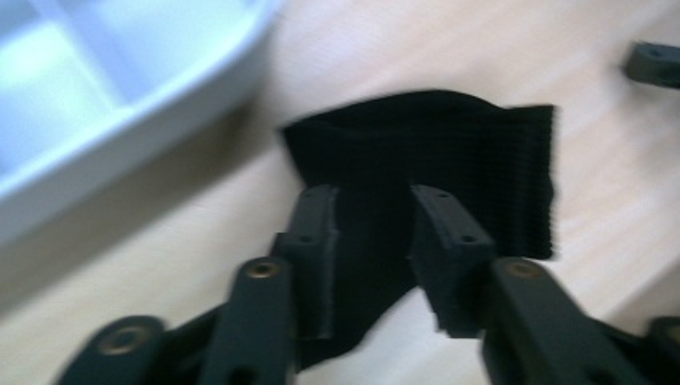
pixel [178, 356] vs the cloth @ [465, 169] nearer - Pixel [178, 356].
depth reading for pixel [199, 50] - 14.6 cm.
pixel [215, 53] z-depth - 14.8 cm.
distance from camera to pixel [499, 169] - 15.2 cm.
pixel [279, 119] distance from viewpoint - 15.8 cm.
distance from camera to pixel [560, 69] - 18.7 cm.
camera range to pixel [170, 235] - 15.3 cm.
